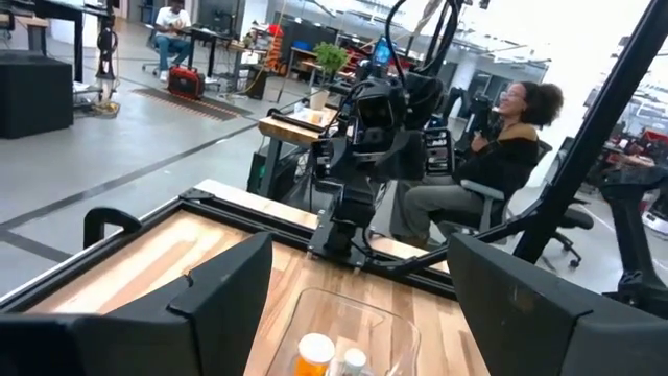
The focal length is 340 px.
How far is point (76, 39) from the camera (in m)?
3.37
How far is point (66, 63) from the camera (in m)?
2.80
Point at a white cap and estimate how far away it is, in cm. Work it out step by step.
Pixel: (316, 348)
Edge pixels: (299, 348), (334, 348)
Span in the image = 334 - 299 = 35 px
Physical span ≈ 4.5 cm
Depth = focal length · physical span / span in the image = 340 · 4.5 / 35 = 43.7 cm
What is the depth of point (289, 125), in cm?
179.1
